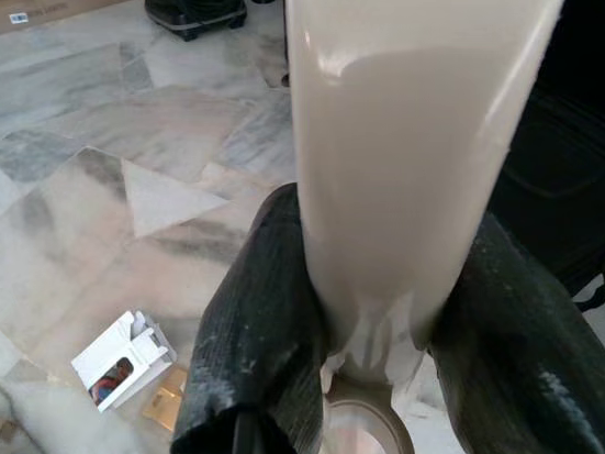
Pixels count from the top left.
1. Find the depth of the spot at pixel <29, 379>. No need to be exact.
80 cm
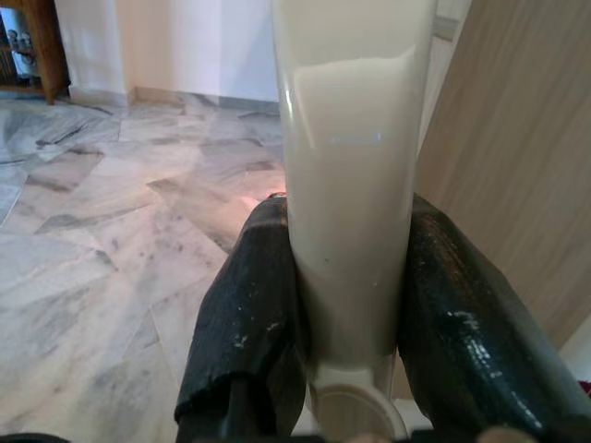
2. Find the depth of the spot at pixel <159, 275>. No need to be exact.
115 cm
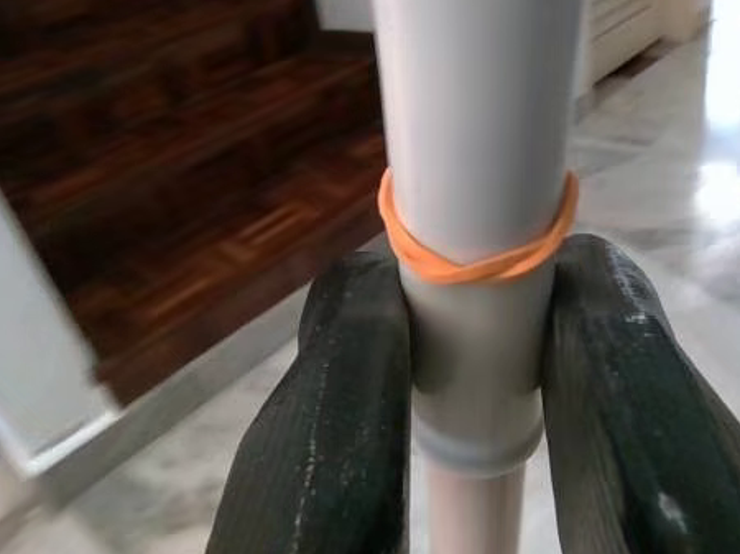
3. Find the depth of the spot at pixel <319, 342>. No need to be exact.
8 cm
